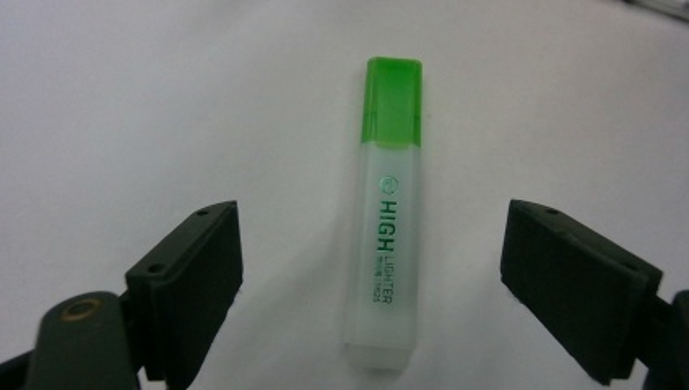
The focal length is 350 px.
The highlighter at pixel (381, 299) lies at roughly 0.123 metres from the camera.
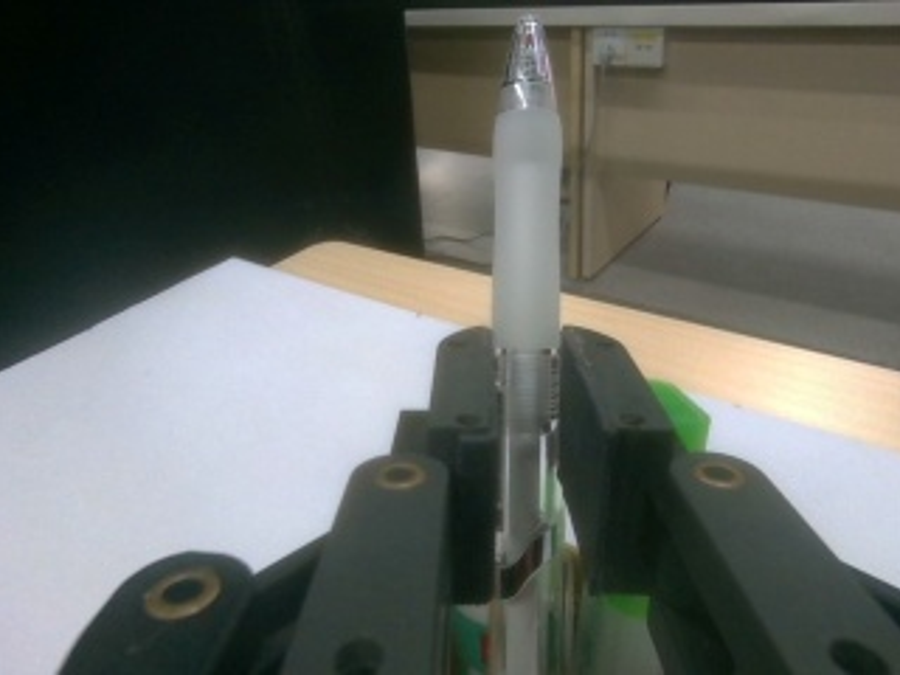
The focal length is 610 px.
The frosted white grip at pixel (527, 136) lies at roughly 0.091 metres from the camera.
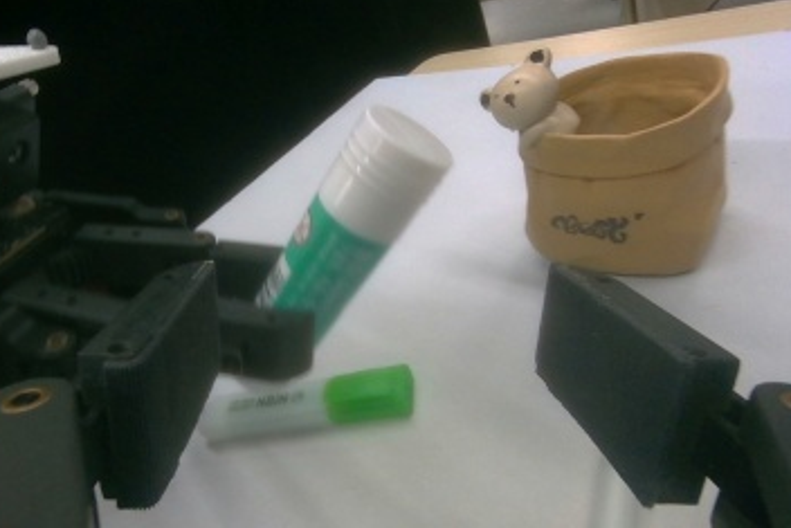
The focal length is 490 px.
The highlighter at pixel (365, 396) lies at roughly 0.227 metres from the camera.
